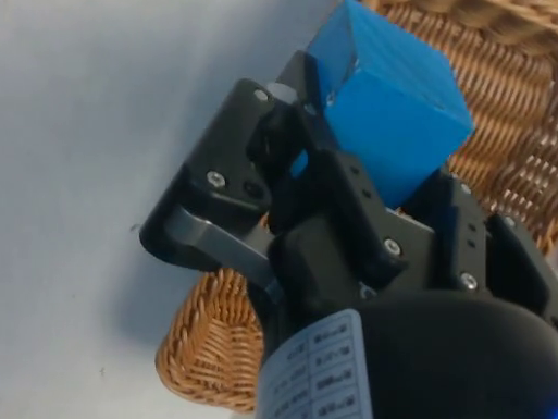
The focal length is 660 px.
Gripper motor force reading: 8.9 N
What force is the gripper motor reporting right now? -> 8.9 N
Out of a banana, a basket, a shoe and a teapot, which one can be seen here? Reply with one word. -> Basket
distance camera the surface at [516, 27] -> 345 millimeters
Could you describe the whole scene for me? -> A black robotic gripper reaches in from the bottom of the view, with a blue block at its fingers. Beneath it is a brown woven basket resting on a pale, plain surface. A white label with printed text is stuck on the dark body of the gripper.
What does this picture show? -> It shows a black gripper with a blue block at its fingers, above a brown wicker basket on a light surface.
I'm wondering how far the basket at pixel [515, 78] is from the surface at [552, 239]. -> 97 millimeters
